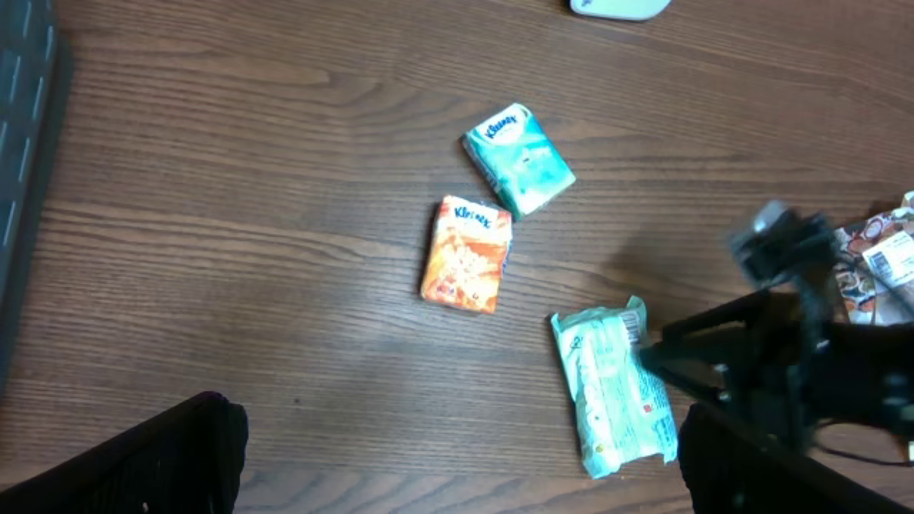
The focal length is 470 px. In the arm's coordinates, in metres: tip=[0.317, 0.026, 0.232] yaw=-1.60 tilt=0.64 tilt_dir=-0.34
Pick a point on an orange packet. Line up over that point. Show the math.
Orange packet: at (471, 240)
Where the gripper would land: (381, 355)
Gap right in the picture ≈ 0.056 m
Gap up in the picture ≈ 0.080 m
Picture right, in the arm's axes = (cos(yaw), sin(yaw)) = (cos(-1.60), sin(-1.60)) = (-0.029, -1.000)
Picture up, in the arm's axes = (-sin(yaw), cos(yaw)) = (1.000, -0.029)
Move = gap right × picture right + gap up × picture up = 0.056 × (-0.029, -1.000) + 0.080 × (1.000, -0.029) = (0.078, -0.058) m
Target = tip + move = (0.317, 0.026) + (0.078, -0.058) = (0.395, -0.032) m
Distance to move = √(0.078² + (-0.058)²) = 0.097 m
Lined up already (within 0.02 m)? 0.097 ≥ 0.02, so no
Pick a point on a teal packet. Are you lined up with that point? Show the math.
Teal packet: at (623, 413)
Where the gripper would land: (381, 355)
Gap right in the picture ≈ 0.175 m
Gap up in the picture ≈ -0.041 m
Picture right, in the arm's axes = (cos(yaw), sin(yaw)) = (cos(-1.60), sin(-1.60)) = (-0.029, -1.000)
Picture up, in the arm's axes = (-sin(yaw), cos(yaw)) = (1.000, -0.029)
Move = gap right × picture right + gap up × picture up = 0.175 × (-0.029, -1.000) + (-0.041) × (1.000, -0.029) = (-0.046, -0.174) m
Target = tip + move = (0.317, 0.026) + (-0.046, -0.174) = (0.271, -0.148) m
Distance to move = √((-0.046)² + (-0.174)²) = 0.180 m
Lined up (within 0.02 m)? 0.180 ≥ 0.02, so no
